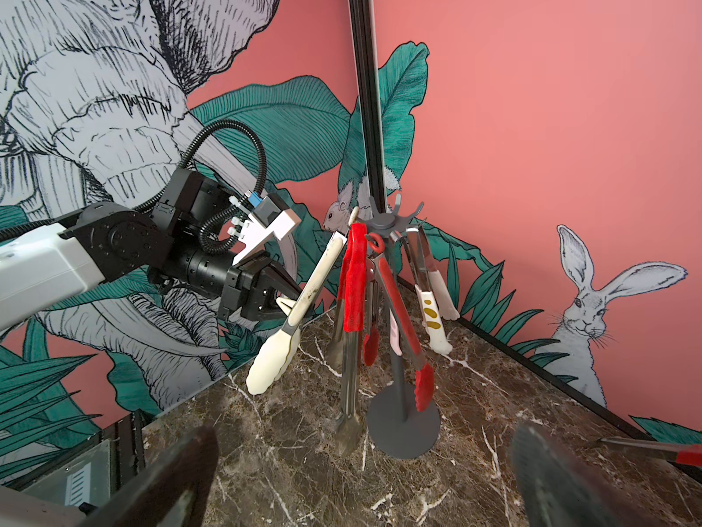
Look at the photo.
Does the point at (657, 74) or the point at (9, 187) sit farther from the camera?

The point at (9, 187).

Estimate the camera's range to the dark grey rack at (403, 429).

Approximately 54.7 cm.

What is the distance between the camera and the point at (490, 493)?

Approximately 45.4 cm.

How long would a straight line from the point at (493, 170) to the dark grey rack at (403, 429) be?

Approximately 48.6 cm.

